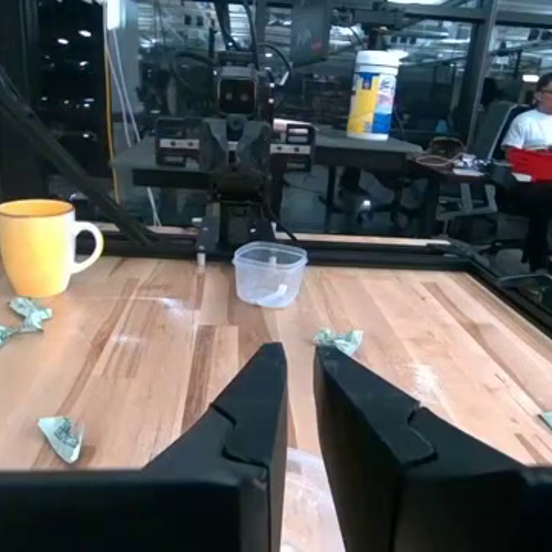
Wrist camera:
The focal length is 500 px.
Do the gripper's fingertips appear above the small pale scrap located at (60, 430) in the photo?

yes

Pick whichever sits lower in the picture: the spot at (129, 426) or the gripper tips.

the spot at (129, 426)

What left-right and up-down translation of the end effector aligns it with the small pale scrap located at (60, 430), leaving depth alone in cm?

16 cm left, 18 cm down

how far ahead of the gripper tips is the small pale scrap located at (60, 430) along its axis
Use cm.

21 cm

